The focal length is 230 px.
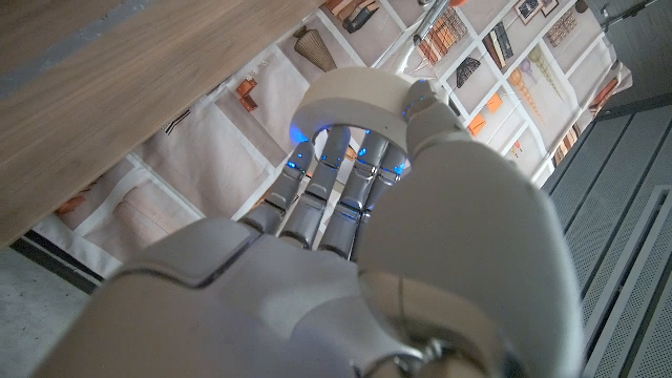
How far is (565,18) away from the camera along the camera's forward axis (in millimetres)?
821

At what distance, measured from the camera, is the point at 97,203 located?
46.2 centimetres

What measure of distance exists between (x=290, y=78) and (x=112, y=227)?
1.561ft

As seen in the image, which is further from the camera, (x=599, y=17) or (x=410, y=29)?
(x=599, y=17)

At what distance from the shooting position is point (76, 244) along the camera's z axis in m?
0.454

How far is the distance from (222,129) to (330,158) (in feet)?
1.546

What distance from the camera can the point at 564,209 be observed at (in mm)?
1484

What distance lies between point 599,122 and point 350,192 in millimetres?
2631

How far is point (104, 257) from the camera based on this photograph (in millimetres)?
470

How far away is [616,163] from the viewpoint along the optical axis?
147.0 centimetres

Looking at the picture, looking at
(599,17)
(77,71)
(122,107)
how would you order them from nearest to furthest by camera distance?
(77,71), (122,107), (599,17)

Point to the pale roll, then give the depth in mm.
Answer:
(362,97), 121 mm

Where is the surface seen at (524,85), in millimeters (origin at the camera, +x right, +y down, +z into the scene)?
(612, -344, 776)

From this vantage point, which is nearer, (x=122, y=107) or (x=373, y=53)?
(x=122, y=107)

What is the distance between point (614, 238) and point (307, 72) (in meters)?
1.677

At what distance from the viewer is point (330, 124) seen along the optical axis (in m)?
0.144

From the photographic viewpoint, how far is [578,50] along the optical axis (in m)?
0.842

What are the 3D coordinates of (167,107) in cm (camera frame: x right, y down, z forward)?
(-32.2, -15.5, 43.5)
